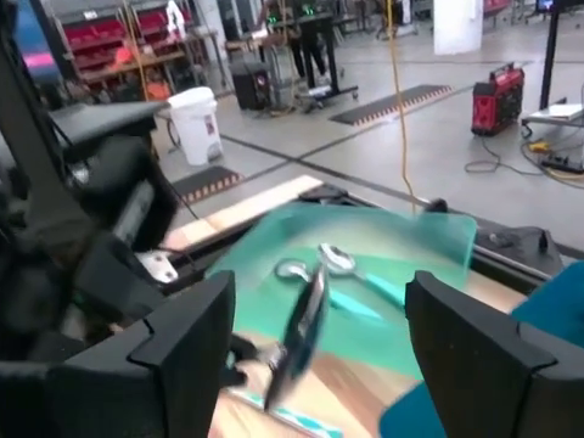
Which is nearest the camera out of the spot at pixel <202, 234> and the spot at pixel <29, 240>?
The spot at pixel <29, 240>
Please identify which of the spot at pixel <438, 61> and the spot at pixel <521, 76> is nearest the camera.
The spot at pixel <521, 76>
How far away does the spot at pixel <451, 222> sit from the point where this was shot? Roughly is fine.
0.4 metres
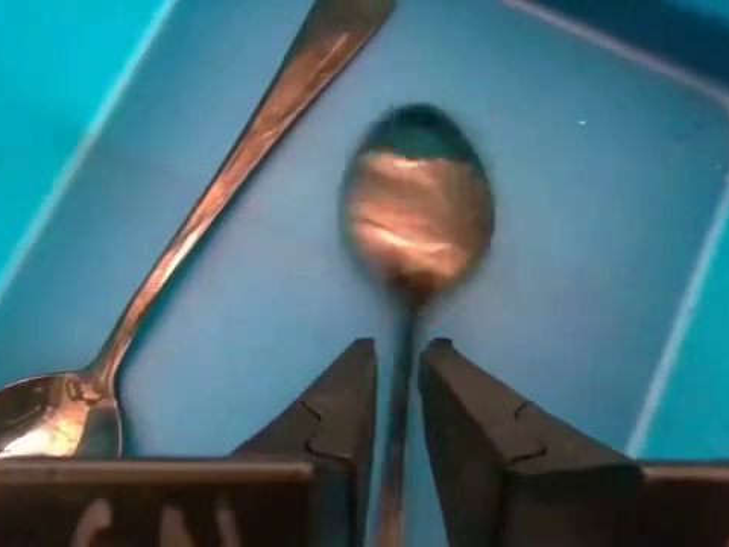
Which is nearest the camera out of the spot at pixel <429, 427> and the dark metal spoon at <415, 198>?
The spot at pixel <429, 427>
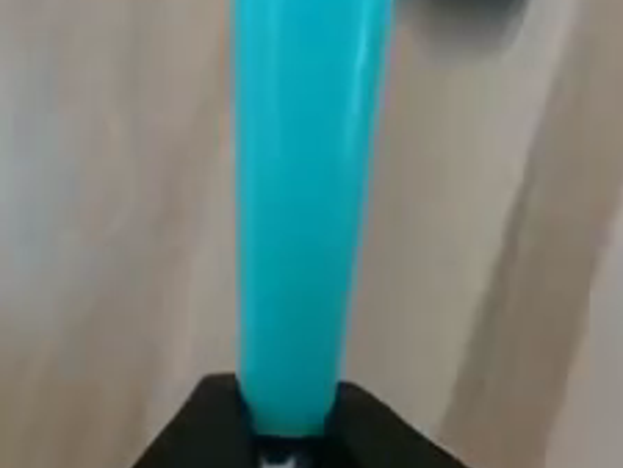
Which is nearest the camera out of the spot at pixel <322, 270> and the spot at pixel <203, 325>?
The spot at pixel <322, 270>
